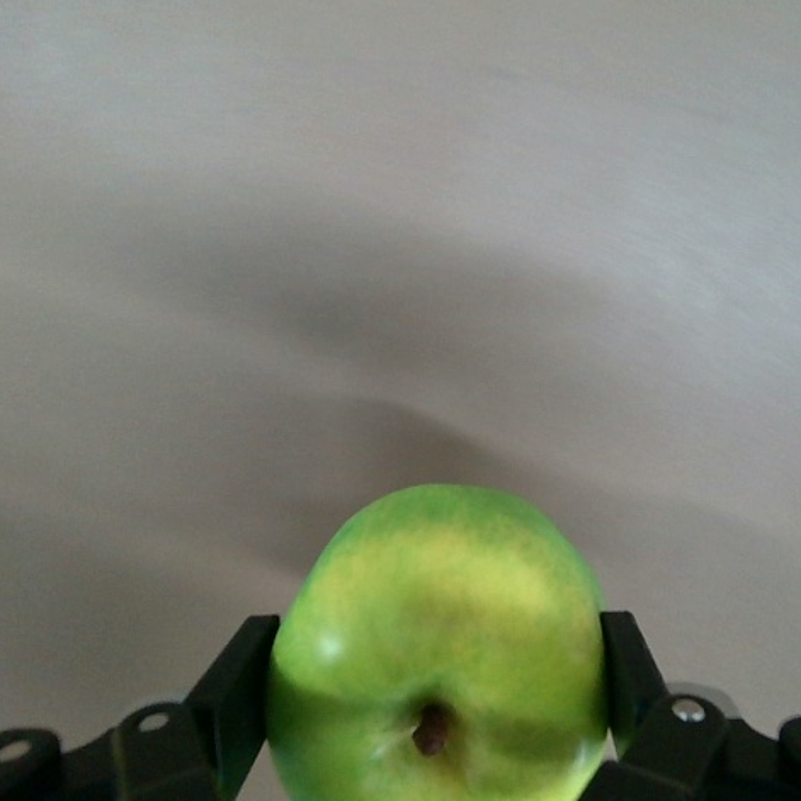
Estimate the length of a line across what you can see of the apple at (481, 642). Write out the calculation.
True size ≈ 6.8 cm
Endpoints: (274, 642), (601, 642)
Apparent size = 601 − 274 = 327 px
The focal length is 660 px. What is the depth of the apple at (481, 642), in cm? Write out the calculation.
Distance from the camera = focal length × true size ÷ apparent size = 660 × 6.8 ÷ 327 = 13.7 cm
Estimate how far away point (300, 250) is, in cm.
24.6
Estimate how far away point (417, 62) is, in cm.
22.9
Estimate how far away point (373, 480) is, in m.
0.259
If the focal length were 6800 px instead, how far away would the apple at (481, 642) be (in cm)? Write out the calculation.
Distance from the camera = focal length × true size ÷ apparent size = 6800 × 6.8 ÷ 327 = 141.4 cm
